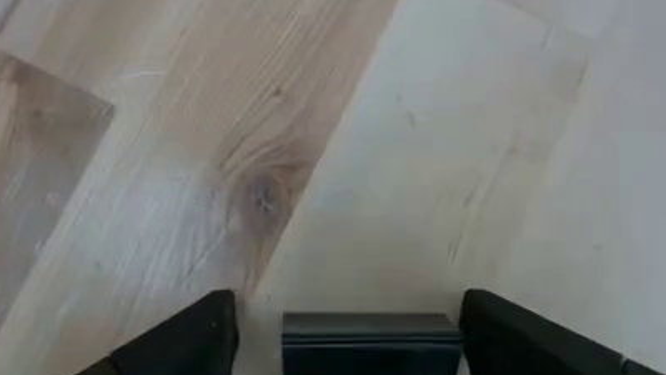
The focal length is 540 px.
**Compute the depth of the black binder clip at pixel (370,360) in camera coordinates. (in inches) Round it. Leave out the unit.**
4

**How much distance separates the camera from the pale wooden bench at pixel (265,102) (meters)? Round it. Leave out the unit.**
0.11

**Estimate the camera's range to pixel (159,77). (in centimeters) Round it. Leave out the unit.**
11

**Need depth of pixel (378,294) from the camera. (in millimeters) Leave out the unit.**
101

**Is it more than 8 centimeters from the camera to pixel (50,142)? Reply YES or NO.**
YES

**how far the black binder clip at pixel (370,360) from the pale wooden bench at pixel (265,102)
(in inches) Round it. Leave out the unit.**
2

